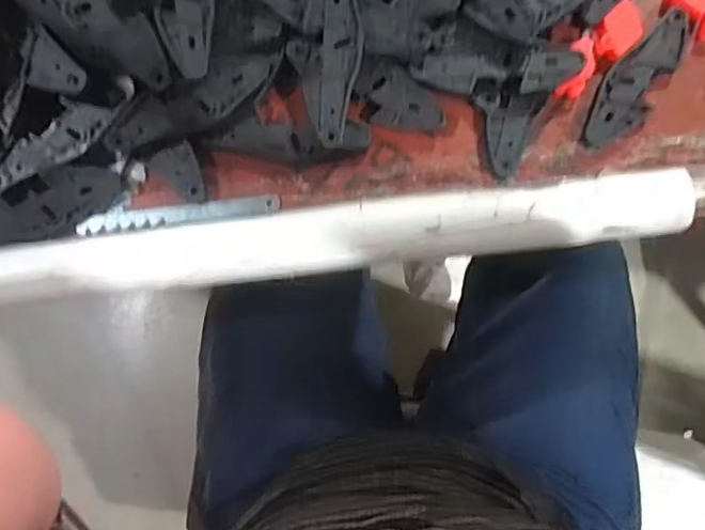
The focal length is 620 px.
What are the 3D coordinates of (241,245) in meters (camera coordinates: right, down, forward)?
(-0.081, -0.015, 0.455)

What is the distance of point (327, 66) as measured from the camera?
43.9 centimetres

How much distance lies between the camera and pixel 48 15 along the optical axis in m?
0.415

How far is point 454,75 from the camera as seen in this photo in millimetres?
452

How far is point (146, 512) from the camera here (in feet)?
3.616

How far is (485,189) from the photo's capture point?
451 mm

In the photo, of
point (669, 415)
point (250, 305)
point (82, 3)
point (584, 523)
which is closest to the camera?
point (82, 3)

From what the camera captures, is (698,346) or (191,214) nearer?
(191,214)

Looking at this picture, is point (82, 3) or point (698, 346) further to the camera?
point (698, 346)

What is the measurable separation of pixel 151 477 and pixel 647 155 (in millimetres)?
1000

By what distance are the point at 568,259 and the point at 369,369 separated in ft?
0.692

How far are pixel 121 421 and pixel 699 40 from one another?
1065mm

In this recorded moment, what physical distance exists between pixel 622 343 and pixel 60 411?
0.978 meters

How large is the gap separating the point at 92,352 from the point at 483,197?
0.925 m

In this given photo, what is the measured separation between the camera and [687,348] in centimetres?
112.1

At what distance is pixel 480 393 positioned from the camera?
1.830 ft

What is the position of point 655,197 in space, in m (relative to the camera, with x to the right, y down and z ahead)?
(0.220, -0.049, 0.449)

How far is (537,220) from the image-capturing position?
446 millimetres

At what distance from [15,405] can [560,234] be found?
1063mm

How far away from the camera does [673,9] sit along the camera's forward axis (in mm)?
468

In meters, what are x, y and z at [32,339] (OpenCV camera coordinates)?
(-0.579, 0.134, 1.118)

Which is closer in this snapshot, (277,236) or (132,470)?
(277,236)

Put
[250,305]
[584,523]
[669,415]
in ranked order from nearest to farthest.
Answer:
[584,523] → [250,305] → [669,415]
